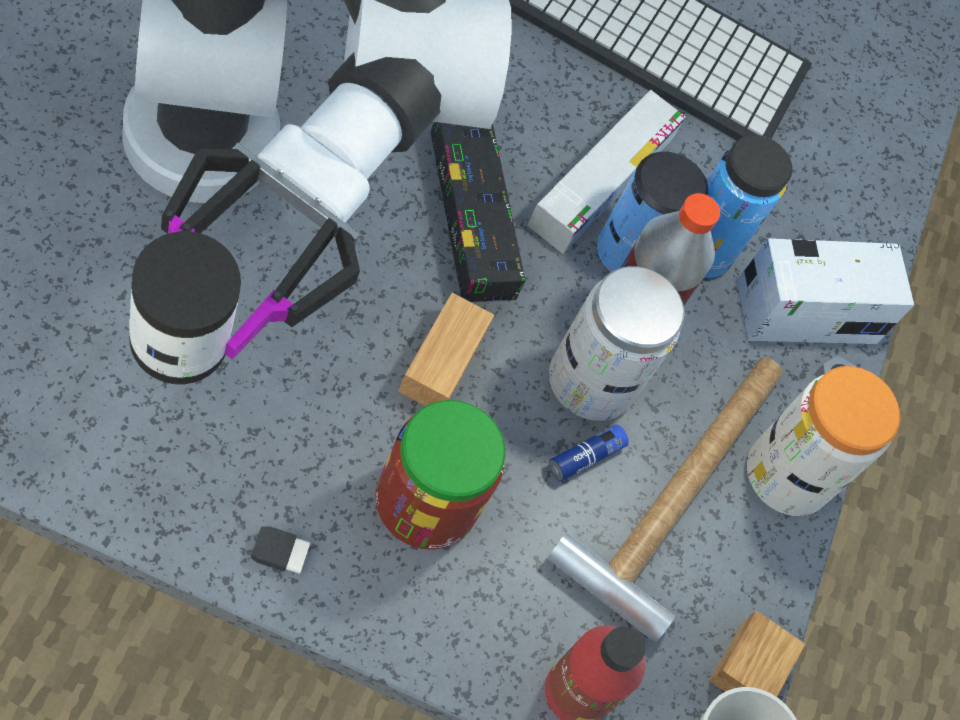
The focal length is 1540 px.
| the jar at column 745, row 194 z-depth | 131cm |
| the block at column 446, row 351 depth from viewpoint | 129cm |
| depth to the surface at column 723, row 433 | 132cm |
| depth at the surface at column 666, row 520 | 128cm |
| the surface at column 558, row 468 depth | 128cm |
